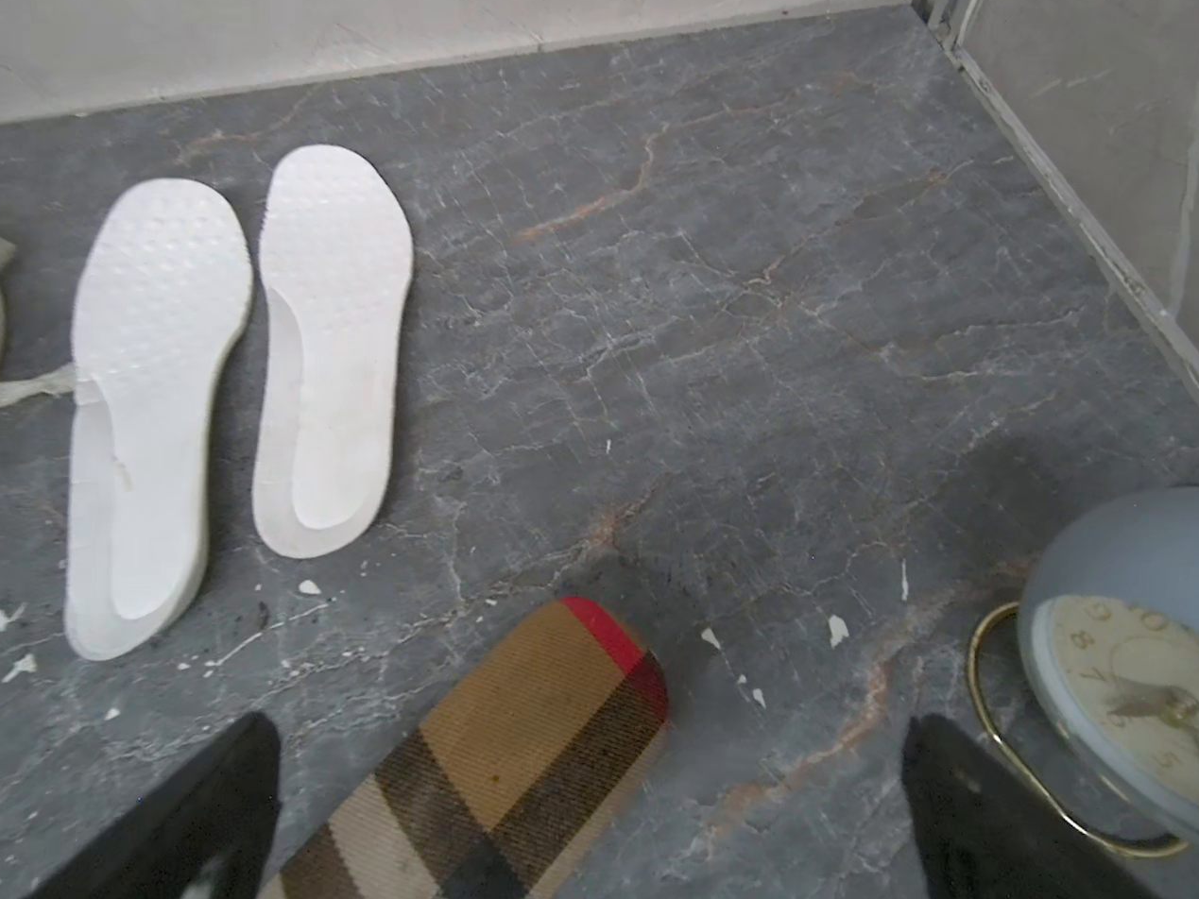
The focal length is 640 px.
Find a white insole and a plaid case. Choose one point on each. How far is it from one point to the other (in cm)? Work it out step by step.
White insole: pixel (335, 250), depth ≈ 34.7 cm
Plaid case: pixel (461, 833), depth ≈ 18.1 cm
Offset in the image plane ≈ 21.3 cm
Depth offset = 34.7 - 18.1 = 16.6 cm
Total distance = sqrt(offset in the image plane^2 + depth offset^2) = sqrt(21.3^2 + 16.6^2) = 27.0 cm
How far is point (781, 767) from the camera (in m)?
0.216
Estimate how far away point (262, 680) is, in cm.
24.2
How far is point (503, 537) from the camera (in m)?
0.264
